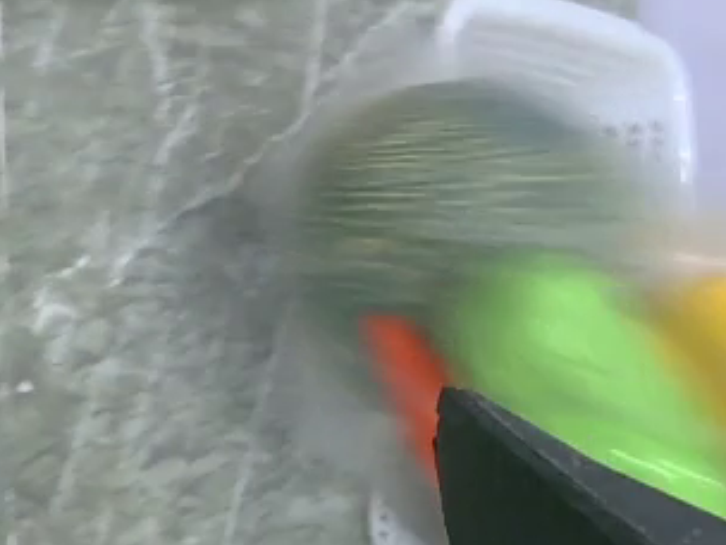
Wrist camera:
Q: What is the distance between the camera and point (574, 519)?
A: 100 mm
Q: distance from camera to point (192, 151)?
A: 484 mm
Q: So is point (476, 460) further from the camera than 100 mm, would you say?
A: yes
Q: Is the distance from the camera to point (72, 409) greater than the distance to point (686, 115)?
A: no
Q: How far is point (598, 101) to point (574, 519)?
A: 606 mm
